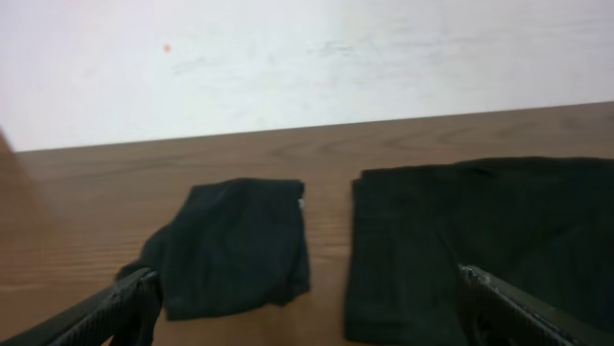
**Verify: width of the black garment at (226, 254) > 300 mm? (yes/no)**
No.

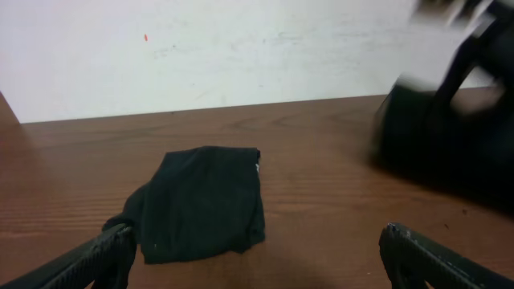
**Verify: width of the black cloth > 400 mm? (yes/no)**
No.

